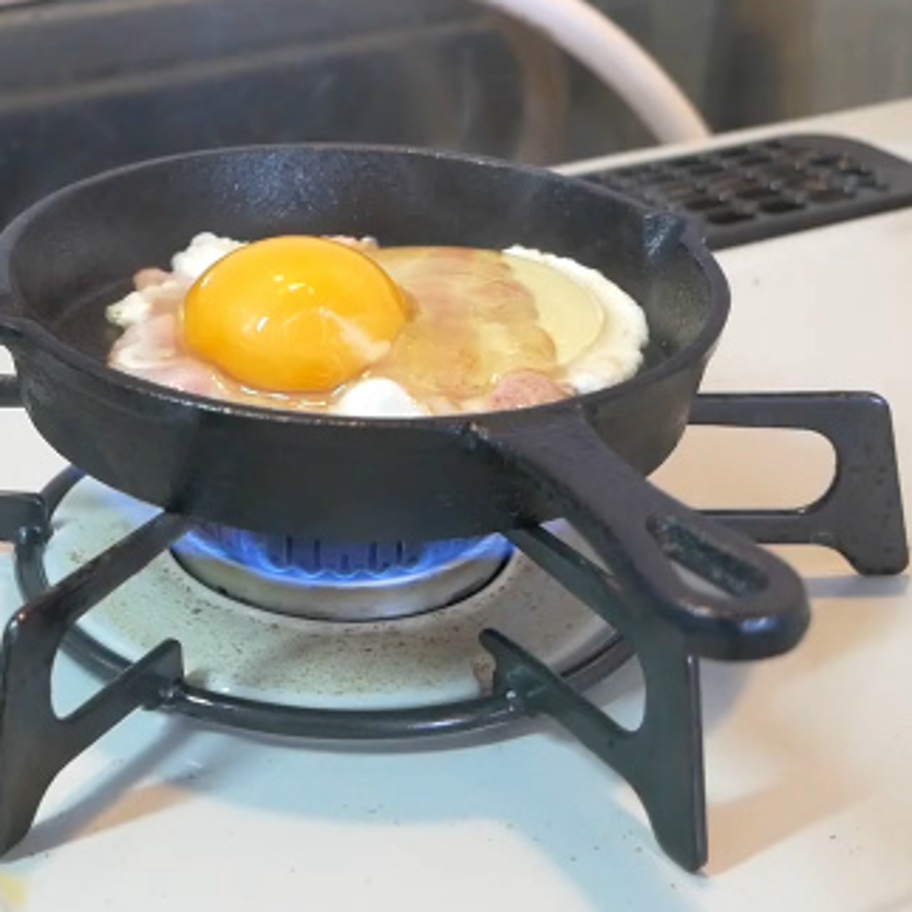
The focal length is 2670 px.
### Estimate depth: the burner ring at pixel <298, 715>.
About 551 mm from the camera.

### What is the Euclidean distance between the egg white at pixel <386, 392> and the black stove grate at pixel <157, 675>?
About 83 mm apart.

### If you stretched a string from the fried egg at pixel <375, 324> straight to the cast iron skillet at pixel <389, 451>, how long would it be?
Roughly 94 mm.

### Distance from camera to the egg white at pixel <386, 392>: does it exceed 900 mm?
No.

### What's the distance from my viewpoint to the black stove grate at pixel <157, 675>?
Roughly 553 mm.

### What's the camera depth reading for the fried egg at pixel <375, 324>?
It's about 601 mm away.

